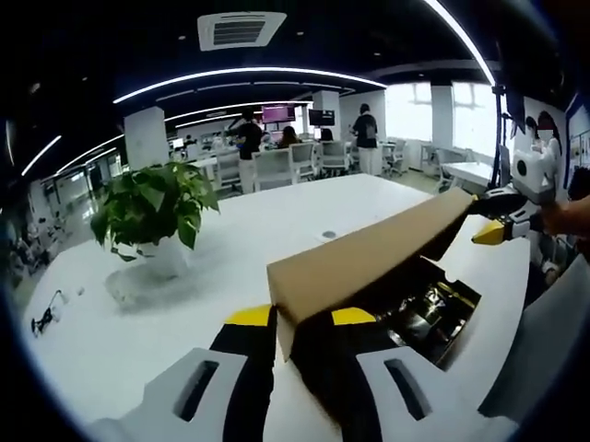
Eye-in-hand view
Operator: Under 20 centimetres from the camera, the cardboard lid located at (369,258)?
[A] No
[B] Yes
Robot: [B] Yes
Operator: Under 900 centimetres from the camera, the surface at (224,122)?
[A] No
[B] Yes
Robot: [B] Yes
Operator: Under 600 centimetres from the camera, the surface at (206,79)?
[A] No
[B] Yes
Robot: [B] Yes
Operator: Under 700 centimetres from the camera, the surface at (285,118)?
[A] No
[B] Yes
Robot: [B] Yes
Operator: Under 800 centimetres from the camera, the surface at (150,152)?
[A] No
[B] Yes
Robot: [B] Yes
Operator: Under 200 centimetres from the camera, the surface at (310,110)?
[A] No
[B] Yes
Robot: [A] No
